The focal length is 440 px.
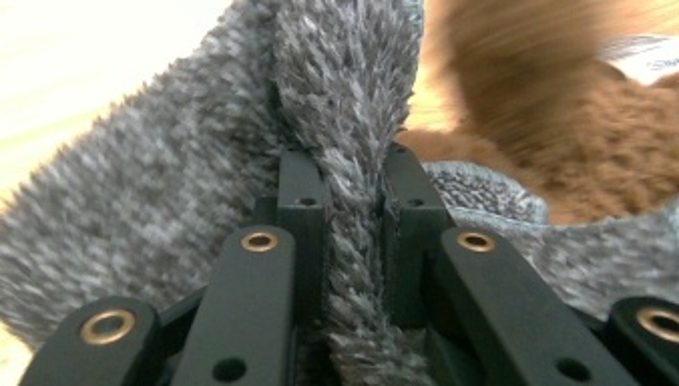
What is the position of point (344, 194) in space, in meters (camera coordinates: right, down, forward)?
(0.001, 0.000, 0.094)

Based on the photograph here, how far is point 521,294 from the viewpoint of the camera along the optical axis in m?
0.065

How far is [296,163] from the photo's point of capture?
0.324 ft

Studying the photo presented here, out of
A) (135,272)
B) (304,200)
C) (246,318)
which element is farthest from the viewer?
(135,272)

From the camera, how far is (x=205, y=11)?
1.067 feet

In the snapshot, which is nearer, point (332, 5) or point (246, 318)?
point (246, 318)

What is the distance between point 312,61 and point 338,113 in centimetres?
1.3

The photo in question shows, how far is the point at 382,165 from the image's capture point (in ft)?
0.333

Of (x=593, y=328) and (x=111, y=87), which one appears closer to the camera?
(x=593, y=328)

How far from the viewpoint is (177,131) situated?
0.391ft

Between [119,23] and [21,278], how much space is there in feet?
0.873

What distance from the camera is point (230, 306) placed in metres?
0.061

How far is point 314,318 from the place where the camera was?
8.8 cm

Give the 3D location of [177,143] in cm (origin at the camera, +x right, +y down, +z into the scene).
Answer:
(-4.5, -1.4, 11.9)

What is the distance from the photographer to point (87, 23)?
304 millimetres

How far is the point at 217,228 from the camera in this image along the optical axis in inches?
4.60

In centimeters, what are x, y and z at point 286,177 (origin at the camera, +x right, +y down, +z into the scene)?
(-1.2, -0.3, 9.3)

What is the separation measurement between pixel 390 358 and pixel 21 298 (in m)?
0.088

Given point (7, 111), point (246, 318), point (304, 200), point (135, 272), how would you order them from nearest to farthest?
point (246, 318) → point (304, 200) → point (135, 272) → point (7, 111)

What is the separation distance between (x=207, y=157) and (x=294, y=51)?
0.040 meters

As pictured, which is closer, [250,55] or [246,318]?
[246,318]

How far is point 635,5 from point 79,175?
18.36 inches
